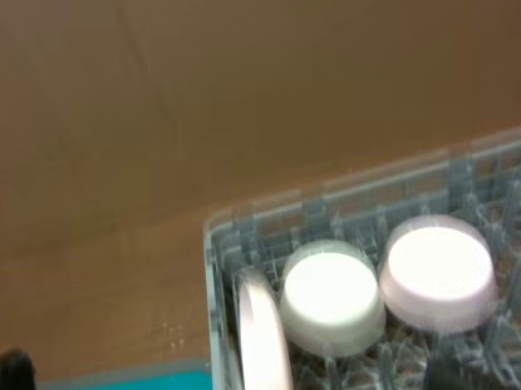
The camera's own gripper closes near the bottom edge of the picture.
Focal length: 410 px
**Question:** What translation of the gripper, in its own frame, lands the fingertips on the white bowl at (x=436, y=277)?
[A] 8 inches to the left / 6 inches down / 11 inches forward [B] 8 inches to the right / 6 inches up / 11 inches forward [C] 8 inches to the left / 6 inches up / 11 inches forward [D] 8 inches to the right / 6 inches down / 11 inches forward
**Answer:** D

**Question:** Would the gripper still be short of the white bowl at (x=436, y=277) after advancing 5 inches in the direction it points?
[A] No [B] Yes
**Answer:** B

